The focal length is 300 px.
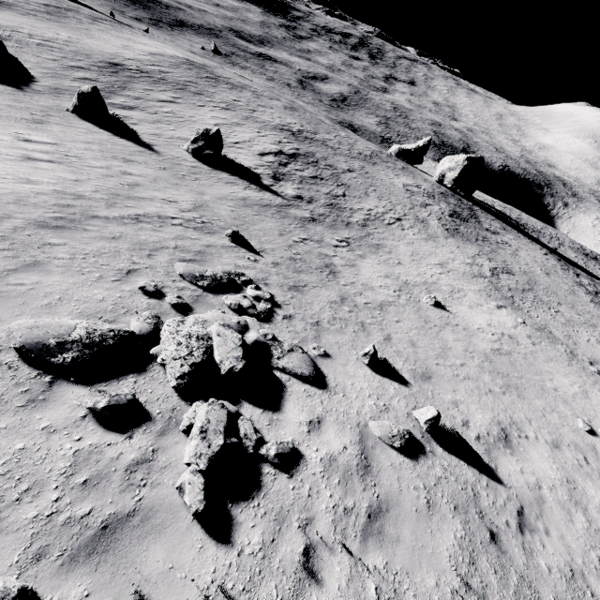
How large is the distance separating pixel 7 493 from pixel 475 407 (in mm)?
11232

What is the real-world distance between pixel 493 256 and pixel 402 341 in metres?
23.5

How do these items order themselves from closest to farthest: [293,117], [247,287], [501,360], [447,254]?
[247,287], [501,360], [447,254], [293,117]

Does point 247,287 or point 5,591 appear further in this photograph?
point 247,287

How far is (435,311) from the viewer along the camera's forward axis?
15.7 meters

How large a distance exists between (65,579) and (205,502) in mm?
1651

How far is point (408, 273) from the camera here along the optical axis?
19.4 metres

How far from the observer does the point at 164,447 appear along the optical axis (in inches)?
198

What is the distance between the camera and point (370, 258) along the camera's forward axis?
19.3m

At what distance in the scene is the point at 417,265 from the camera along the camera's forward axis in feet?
69.7

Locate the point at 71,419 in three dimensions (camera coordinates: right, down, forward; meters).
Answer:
(-3.72, 1.95, 4.89)

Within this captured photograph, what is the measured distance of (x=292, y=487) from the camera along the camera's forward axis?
5273mm

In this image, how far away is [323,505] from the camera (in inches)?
205

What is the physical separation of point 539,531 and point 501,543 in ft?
4.74

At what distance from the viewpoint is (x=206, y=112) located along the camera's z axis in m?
32.5

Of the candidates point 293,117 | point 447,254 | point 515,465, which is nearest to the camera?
point 515,465

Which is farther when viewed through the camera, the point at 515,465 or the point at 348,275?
the point at 348,275

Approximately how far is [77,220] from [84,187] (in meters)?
3.56

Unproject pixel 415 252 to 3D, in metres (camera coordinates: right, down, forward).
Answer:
(8.94, -3.66, 23.17)

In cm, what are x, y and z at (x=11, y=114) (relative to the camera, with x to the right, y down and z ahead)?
(-1763, -1132, 1834)

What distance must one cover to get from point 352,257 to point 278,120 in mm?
30818

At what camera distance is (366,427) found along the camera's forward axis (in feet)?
23.3

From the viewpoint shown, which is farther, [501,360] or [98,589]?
[501,360]
